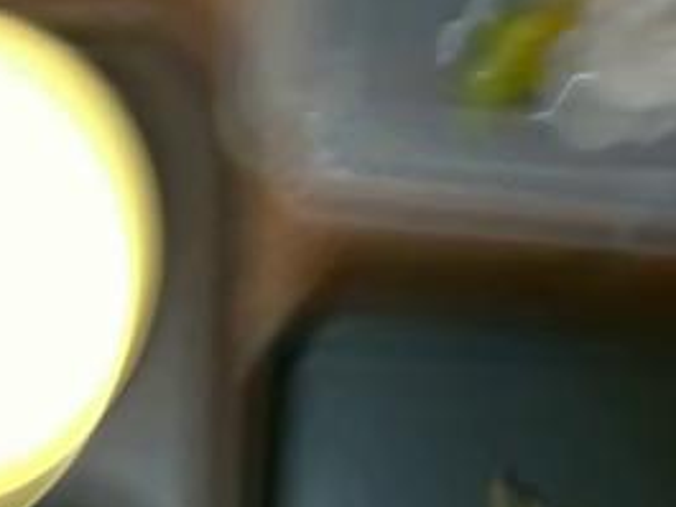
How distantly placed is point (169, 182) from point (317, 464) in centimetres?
11.3

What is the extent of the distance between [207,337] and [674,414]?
15.5cm

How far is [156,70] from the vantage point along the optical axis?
0.986ft

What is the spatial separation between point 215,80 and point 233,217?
0.169 feet

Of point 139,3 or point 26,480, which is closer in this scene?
point 26,480

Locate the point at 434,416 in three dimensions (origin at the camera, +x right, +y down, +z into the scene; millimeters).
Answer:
(31, 55, 293)

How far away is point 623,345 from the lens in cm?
29.4

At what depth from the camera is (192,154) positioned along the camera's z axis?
11.75 inches

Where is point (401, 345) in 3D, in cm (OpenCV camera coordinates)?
(2.0, 3.1, 29.4)

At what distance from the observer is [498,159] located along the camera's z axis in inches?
11.51

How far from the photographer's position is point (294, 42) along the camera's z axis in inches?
11.90

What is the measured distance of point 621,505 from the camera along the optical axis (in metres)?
0.290

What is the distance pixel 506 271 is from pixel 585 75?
6.8 centimetres

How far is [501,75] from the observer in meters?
0.288

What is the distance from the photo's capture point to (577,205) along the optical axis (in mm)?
295

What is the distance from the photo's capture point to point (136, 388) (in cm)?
29.3

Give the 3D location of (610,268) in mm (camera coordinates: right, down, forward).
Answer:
(88, 5, 296)

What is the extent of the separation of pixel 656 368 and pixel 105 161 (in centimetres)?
19.7

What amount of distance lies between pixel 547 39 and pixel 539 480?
0.145 m
